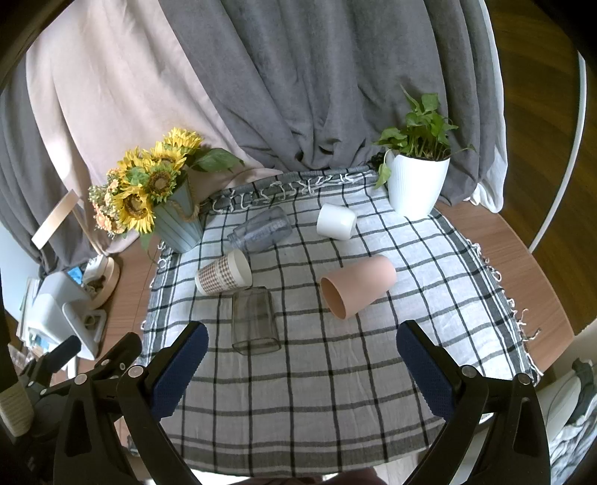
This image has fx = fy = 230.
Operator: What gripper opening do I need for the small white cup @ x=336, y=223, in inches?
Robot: 2.9
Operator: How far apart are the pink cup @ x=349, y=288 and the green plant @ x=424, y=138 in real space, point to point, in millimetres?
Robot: 347
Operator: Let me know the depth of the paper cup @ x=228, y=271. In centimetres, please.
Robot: 37.9
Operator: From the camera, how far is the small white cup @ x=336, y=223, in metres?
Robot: 0.431
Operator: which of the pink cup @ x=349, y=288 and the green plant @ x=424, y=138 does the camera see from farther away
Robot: green plant
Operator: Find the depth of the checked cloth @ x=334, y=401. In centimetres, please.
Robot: 26.8
